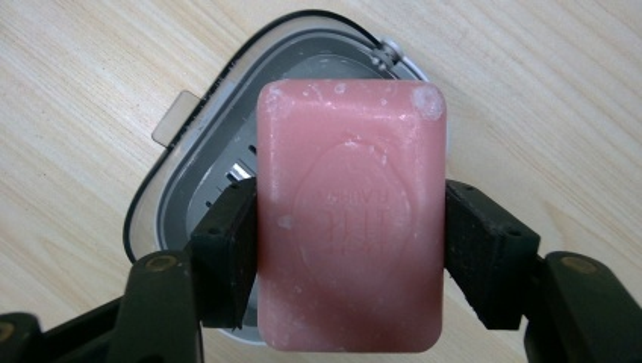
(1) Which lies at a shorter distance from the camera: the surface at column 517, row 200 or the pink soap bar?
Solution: pink soap bar
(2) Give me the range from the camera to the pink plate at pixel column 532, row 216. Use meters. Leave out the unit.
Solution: not in frame
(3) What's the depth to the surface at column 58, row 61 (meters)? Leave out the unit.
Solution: 0.172
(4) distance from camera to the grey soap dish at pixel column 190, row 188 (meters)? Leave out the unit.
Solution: 0.146
